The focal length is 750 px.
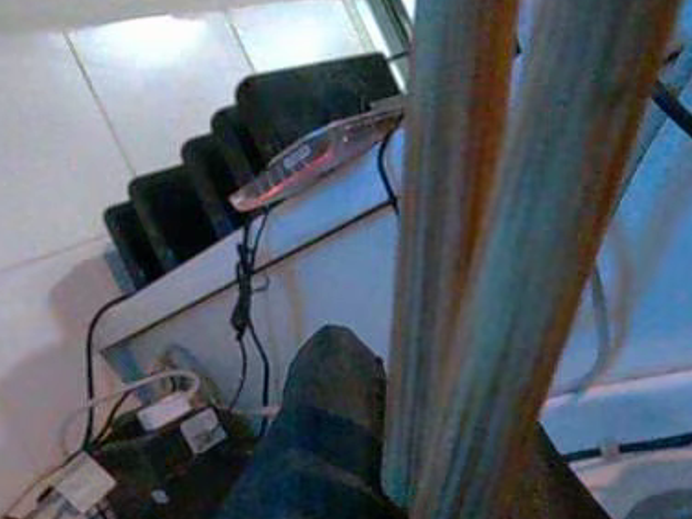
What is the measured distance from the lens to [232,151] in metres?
0.706

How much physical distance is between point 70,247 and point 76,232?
22 millimetres

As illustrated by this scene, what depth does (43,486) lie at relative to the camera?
31.09 inches

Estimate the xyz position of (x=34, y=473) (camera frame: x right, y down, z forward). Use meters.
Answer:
(-0.347, 0.239, 0.797)

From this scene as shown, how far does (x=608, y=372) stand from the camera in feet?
1.490

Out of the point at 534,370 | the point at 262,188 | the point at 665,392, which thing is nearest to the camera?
the point at 534,370

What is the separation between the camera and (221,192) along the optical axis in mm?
762

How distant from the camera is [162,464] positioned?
2.210ft

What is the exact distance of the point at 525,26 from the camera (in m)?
0.067

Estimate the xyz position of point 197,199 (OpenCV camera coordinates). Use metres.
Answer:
(-0.166, -0.066, 0.825)

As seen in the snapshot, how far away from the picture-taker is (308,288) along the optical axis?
616 millimetres

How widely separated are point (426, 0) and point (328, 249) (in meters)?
0.516

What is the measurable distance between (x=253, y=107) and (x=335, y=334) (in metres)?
0.623

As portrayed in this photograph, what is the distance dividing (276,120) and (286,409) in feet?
2.065

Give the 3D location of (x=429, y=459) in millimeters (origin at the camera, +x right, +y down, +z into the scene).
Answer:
(7, 16, 58)

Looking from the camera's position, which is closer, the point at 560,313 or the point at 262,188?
the point at 560,313

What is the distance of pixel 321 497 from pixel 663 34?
0.045m

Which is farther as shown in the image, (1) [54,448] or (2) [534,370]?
(1) [54,448]

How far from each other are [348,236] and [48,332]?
1.603 feet

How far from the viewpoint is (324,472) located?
61 mm

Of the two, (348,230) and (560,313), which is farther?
(348,230)

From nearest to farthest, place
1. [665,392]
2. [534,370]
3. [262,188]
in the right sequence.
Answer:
[534,370], [665,392], [262,188]

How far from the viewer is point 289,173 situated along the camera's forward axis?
1.671 ft
